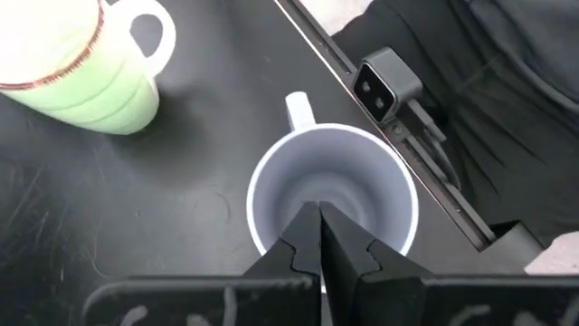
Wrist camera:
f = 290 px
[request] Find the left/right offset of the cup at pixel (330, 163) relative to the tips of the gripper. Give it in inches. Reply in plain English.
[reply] That's 0.6 inches to the right.
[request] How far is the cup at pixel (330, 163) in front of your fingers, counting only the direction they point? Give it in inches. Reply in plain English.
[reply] That'd be 3.8 inches.
